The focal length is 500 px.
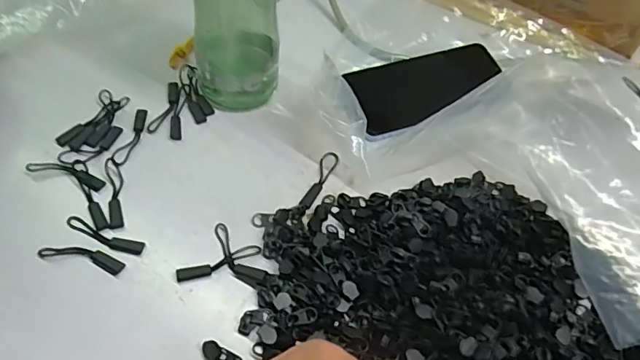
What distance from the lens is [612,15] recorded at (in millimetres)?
508

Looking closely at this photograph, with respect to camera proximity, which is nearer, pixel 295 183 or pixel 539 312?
pixel 539 312

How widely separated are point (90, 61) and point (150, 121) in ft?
0.313

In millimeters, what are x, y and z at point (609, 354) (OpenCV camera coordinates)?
(187, 113, 325)

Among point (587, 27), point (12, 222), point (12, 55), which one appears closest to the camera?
point (12, 222)

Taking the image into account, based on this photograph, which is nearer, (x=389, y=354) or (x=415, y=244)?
(x=389, y=354)

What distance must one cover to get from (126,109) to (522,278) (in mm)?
341

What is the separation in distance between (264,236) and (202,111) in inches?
5.43

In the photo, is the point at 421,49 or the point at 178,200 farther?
the point at 421,49

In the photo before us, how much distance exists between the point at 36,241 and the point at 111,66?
0.195 meters

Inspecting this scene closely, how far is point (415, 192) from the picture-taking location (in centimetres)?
40.4

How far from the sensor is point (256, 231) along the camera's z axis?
14.83 inches

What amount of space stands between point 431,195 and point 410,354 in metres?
0.134

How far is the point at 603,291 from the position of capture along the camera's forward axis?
0.355 meters

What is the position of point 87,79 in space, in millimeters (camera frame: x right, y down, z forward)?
(-211, -91, 456)

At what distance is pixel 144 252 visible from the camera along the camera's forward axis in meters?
0.359

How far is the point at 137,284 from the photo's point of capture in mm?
346

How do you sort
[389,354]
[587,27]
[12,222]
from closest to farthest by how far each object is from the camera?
1. [389,354]
2. [12,222]
3. [587,27]

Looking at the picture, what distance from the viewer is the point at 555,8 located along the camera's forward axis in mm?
544

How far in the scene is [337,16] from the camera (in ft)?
1.691

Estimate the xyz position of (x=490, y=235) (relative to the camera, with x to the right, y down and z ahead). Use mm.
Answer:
(128, 41, 375)

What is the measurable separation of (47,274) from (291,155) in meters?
0.199

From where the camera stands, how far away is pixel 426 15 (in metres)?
0.519
